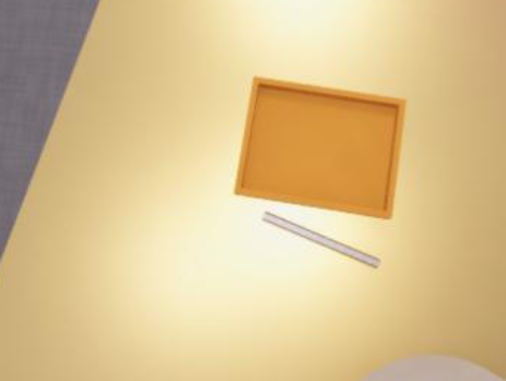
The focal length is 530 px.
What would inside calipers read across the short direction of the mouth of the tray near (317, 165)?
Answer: ~56mm.
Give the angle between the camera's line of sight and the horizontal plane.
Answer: ~84°.
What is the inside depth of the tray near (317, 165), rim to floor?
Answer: ~8mm.
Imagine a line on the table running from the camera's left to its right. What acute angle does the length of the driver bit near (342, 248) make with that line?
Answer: ~23°.
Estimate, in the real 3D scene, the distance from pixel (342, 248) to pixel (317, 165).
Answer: ~45mm.
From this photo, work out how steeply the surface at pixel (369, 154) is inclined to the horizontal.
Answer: ~0°.
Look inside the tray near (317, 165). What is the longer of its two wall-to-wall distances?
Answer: ~75mm.
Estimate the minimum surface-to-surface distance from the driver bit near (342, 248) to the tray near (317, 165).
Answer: ~6mm.
